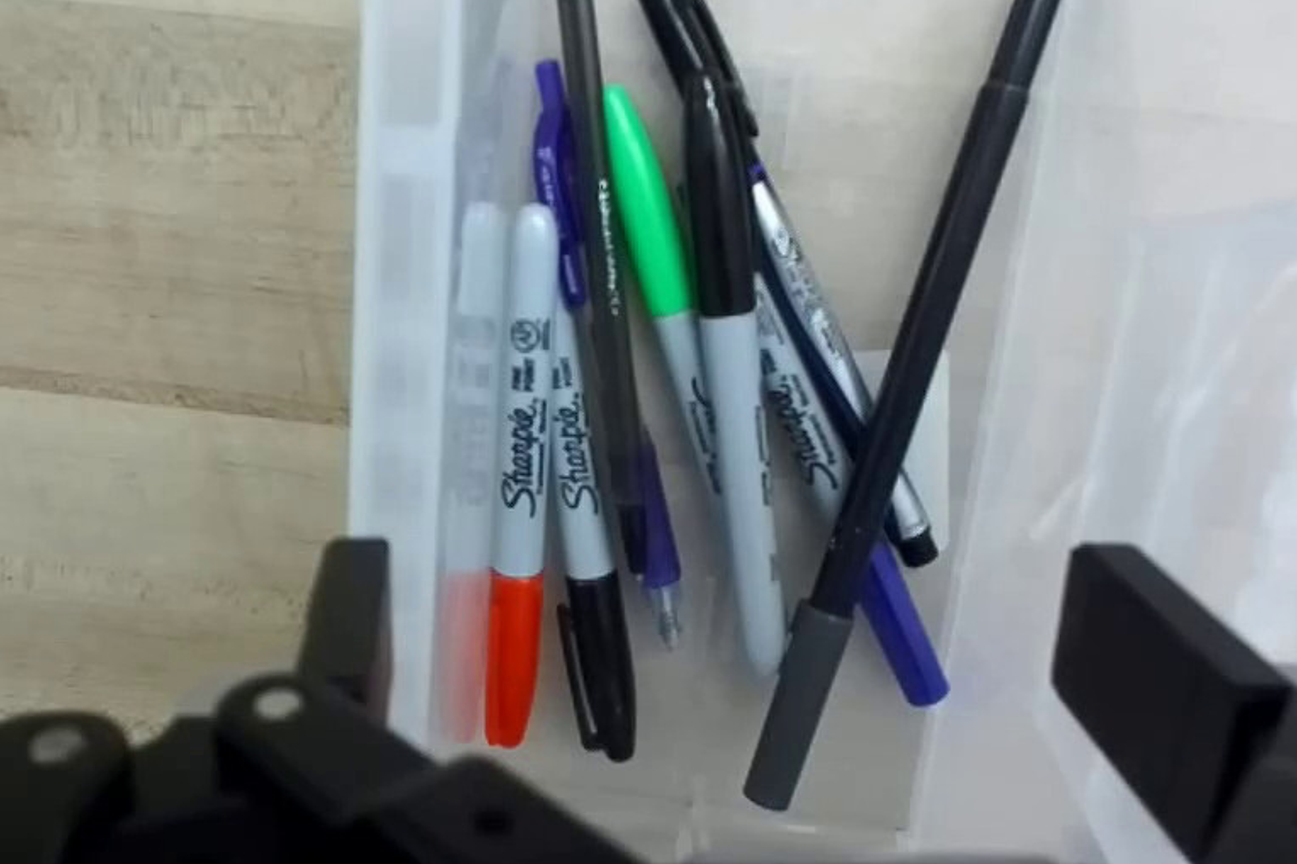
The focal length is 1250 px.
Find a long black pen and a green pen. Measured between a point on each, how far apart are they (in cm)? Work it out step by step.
Long black pen: at (999, 112), depth ≈ 25.8 cm
Green pen: at (635, 172), depth ≈ 26.5 cm
Gap in the image plane ≈ 7.5 cm
Depth gap = 26.5 - 25.8 = 0.7 cm
Distance = √(gap in the image plane² + depth gap²) = √(7.5² + 0.7²) = 7.5 cm
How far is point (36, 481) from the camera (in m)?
0.316
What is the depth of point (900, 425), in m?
0.272
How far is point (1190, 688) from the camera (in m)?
0.131
